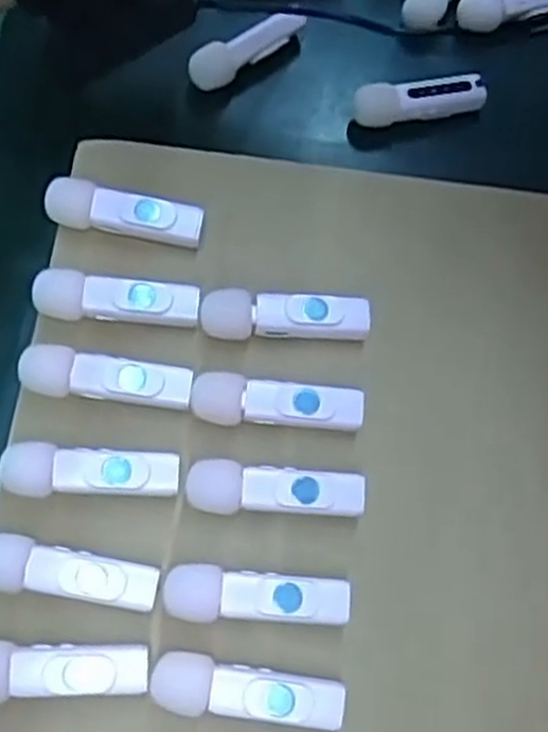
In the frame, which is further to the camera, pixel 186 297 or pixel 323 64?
pixel 323 64

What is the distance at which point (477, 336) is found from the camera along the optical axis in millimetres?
347

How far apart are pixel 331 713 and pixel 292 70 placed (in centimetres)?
30.2

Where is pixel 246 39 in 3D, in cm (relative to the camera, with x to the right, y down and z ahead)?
(-1.3, -15.7, 38.8)

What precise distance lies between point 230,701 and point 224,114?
0.912 ft

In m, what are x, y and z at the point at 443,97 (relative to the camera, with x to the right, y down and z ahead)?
(0.081, -0.129, 0.388)

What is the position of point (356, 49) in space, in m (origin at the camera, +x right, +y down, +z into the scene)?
(0.041, -0.159, 0.407)

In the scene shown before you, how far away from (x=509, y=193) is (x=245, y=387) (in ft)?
0.50

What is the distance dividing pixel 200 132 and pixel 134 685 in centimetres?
26.7

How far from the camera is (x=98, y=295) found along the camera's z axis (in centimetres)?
30.9

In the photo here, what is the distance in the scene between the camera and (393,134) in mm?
394

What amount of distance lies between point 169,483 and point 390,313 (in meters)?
0.13

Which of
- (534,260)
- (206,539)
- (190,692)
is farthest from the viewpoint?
(534,260)

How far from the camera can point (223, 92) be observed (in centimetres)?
39.6

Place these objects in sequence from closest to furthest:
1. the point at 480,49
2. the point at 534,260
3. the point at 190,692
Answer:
the point at 190,692, the point at 534,260, the point at 480,49

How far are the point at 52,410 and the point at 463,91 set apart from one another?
245 mm

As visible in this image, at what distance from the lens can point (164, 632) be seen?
271 millimetres

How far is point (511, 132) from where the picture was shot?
401 mm

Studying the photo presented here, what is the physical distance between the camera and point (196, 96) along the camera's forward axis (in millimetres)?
395

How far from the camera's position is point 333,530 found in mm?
292

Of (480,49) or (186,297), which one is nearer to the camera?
(186,297)

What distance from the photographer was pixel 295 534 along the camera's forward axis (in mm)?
292

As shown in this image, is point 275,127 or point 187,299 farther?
point 275,127
